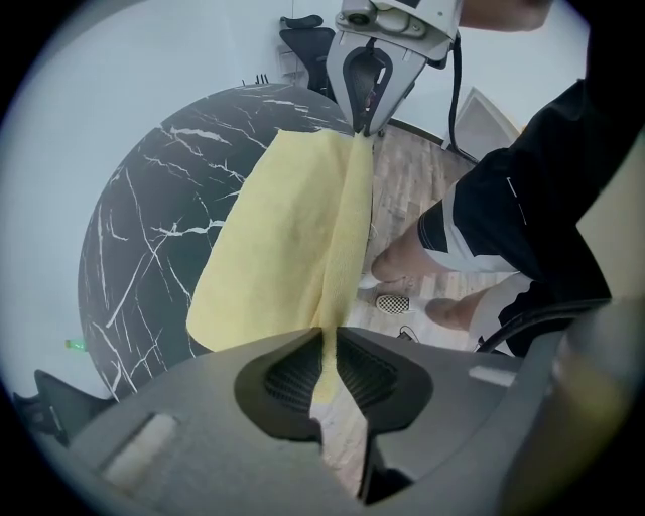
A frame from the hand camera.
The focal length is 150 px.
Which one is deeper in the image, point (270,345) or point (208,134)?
point (208,134)
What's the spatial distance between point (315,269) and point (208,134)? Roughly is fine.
31 cm
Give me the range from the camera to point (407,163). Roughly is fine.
108 cm
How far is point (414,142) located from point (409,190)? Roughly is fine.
71 cm
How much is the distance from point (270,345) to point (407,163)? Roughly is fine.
149 cm
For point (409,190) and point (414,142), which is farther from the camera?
point (414,142)
